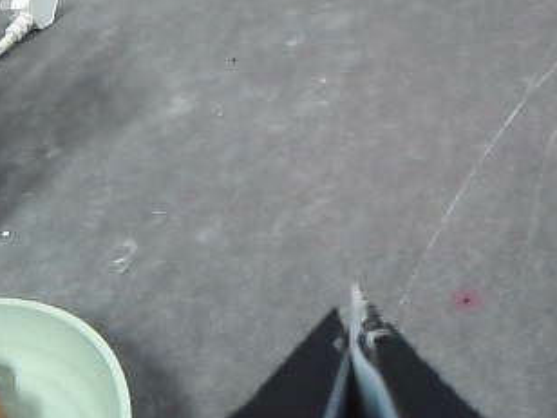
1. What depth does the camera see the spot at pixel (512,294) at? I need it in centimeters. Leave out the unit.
29.2
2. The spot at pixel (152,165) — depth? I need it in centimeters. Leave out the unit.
43.8
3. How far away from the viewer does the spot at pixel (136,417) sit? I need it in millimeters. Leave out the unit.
299
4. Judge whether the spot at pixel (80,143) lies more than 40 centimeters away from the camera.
Yes.
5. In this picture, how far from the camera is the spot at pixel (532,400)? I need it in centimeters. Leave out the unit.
25.4
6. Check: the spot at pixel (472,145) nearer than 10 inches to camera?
No.
